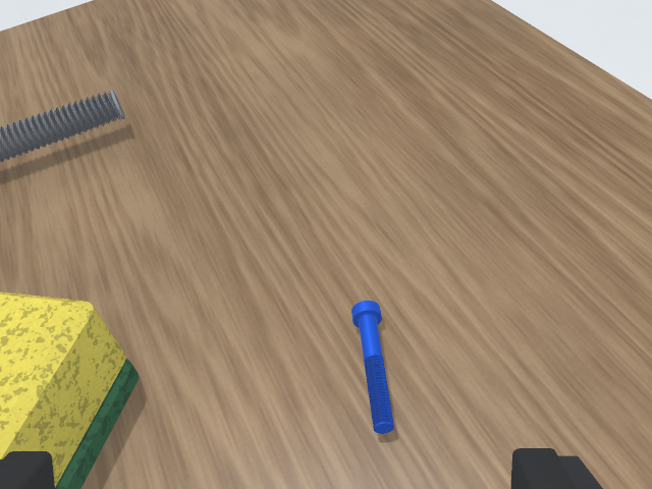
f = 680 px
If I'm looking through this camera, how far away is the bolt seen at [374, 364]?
13.1 cm.
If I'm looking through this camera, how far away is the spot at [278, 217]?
17.4 cm.
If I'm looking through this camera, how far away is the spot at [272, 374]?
14.0 cm.
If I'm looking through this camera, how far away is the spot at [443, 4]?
23.9 cm.
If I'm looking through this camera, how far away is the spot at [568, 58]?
20.2 cm.
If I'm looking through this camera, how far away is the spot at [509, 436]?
12.1 cm.
